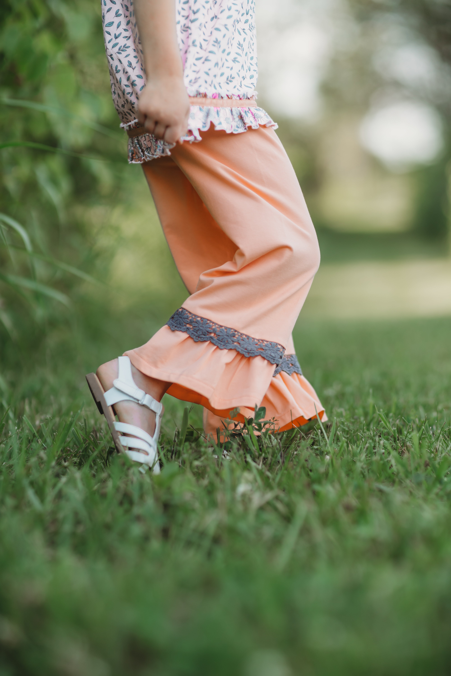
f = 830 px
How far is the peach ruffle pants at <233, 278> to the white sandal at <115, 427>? 220 mm.
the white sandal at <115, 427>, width 63 mm.
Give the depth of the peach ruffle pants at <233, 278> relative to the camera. 976 mm.
